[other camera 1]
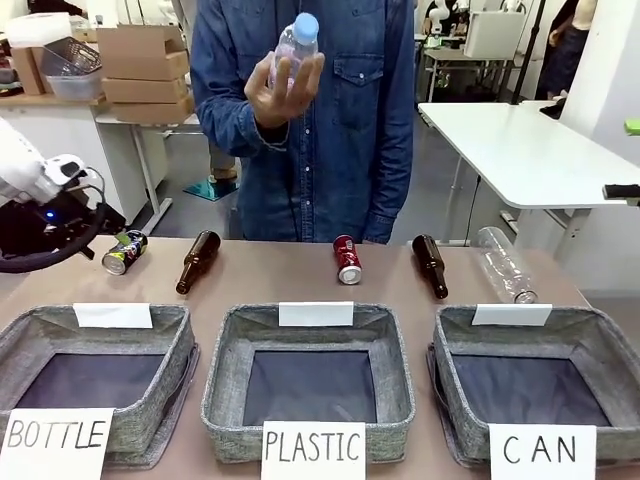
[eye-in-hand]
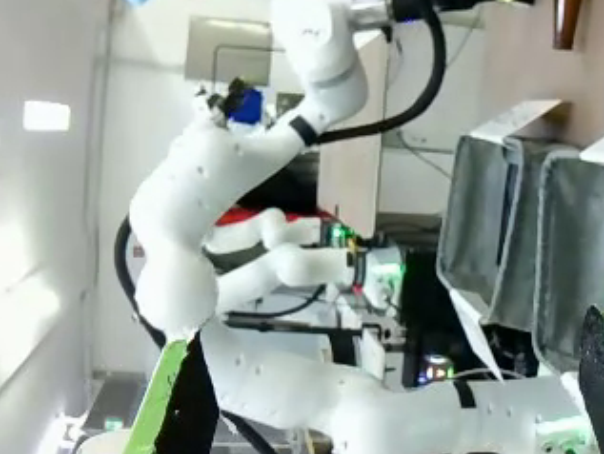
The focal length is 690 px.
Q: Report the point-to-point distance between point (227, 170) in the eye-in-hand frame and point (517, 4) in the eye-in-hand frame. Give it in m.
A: 0.52
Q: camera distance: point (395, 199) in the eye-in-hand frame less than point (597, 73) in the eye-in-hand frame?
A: No
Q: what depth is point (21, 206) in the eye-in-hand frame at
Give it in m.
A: 3.73
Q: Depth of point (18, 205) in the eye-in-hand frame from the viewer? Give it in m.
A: 3.69
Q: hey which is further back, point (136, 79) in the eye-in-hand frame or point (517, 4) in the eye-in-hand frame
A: point (136, 79) in the eye-in-hand frame
